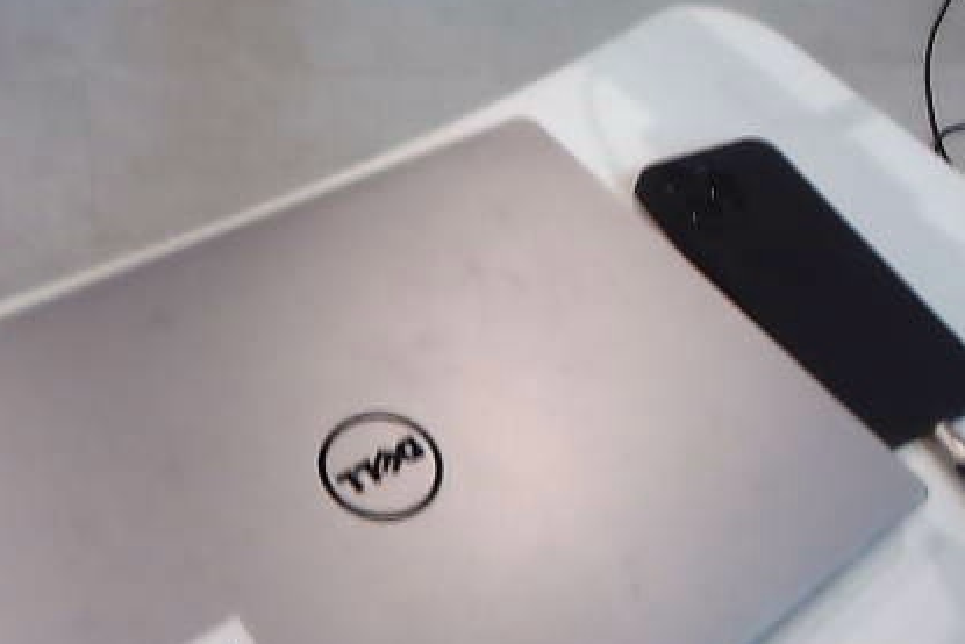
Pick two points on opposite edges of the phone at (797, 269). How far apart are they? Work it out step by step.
True size ≈ 16.2 cm
Opposite edges: (685, 157), (948, 420)
Apparent size = sqrt((948 - 685)^2 + (420 - 157)^2) = 372 px
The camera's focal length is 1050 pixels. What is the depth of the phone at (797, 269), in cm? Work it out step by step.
Depth = focal length * true size / apparent size = 1050 * 16.2 / 372 = 45.7 cm
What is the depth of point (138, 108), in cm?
146.1
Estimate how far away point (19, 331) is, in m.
0.345
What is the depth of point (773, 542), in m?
0.350
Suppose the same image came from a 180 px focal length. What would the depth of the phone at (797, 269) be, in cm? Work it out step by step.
Depth = focal length * true size / apparent size = 180 * 16.2 / 372 = 7.8 cm
